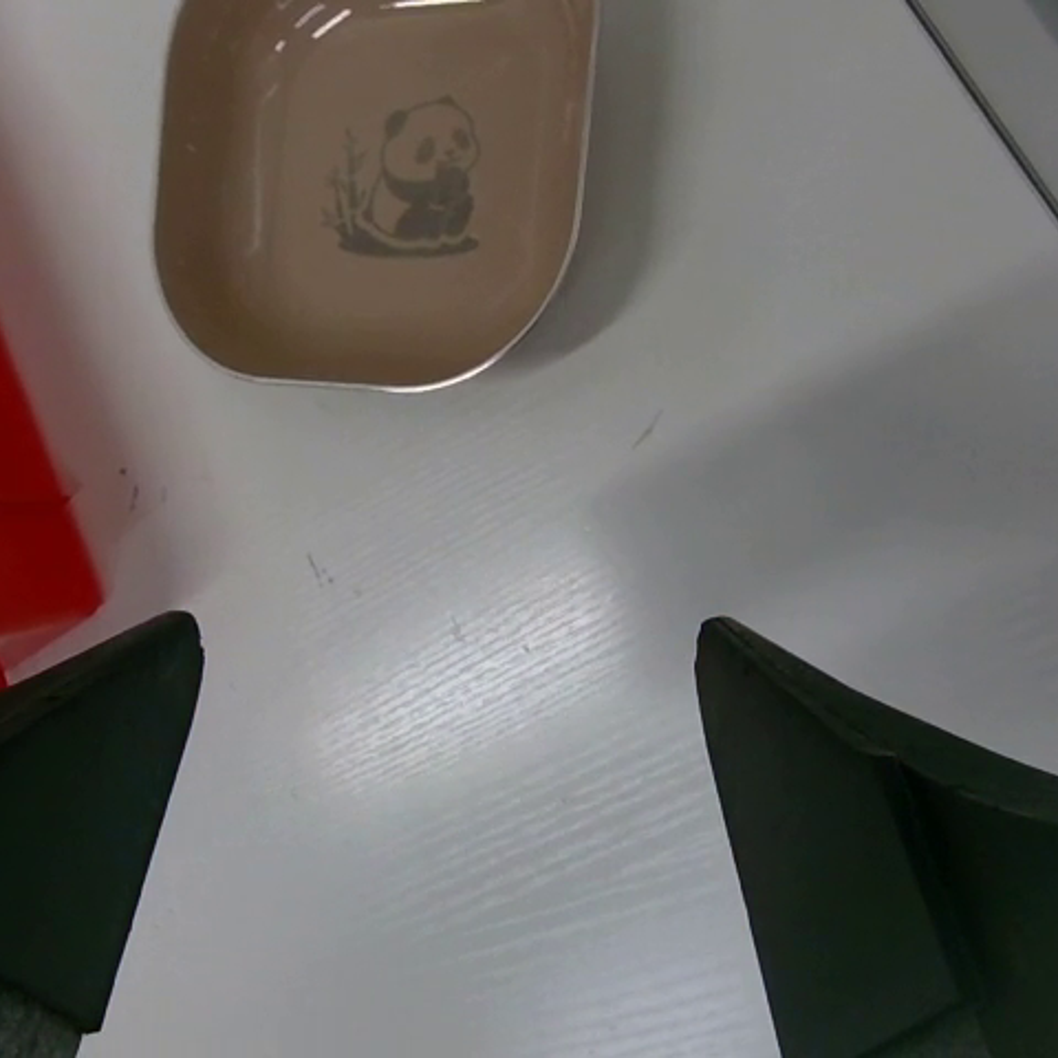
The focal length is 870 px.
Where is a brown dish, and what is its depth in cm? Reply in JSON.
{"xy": [373, 159], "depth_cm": 28.2}
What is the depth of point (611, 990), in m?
0.262
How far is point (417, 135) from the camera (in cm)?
27.6
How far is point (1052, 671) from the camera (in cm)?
21.5
